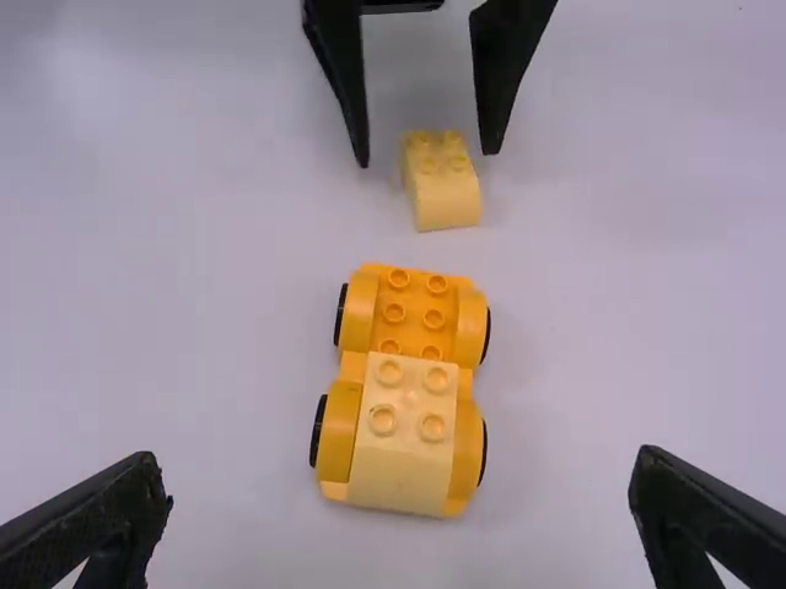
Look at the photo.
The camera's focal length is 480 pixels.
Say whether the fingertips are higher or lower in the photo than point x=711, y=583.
higher

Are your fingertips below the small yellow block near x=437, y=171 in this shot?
yes

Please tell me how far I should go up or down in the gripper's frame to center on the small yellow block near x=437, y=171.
2.7 cm up

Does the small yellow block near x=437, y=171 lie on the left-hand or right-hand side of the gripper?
right

